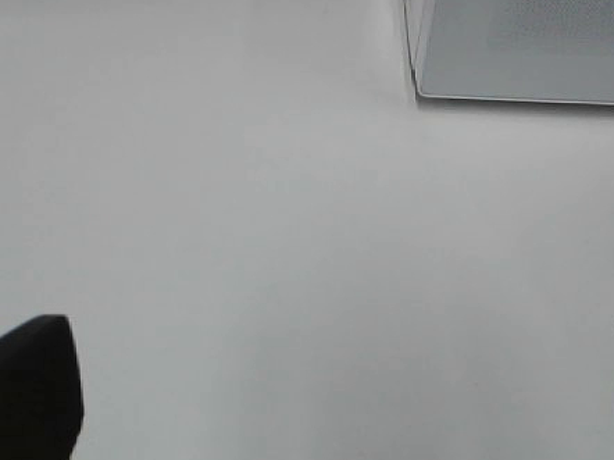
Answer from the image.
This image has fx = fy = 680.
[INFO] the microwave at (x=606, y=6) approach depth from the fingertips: 38 cm.
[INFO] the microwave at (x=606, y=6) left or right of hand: Right.
